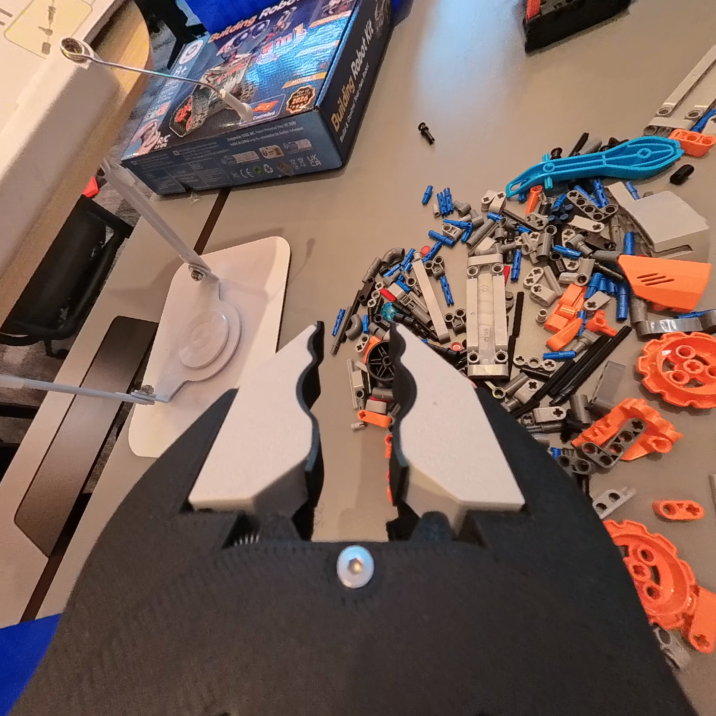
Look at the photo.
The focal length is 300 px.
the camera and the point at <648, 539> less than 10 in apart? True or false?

true

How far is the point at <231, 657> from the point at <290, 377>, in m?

Looks like 0.067 m.

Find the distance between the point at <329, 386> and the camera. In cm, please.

About 24.0 cm from the camera.

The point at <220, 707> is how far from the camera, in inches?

Estimated at 1.4 in.

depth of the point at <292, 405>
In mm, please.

About 86 mm from the camera.

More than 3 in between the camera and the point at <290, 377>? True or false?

true

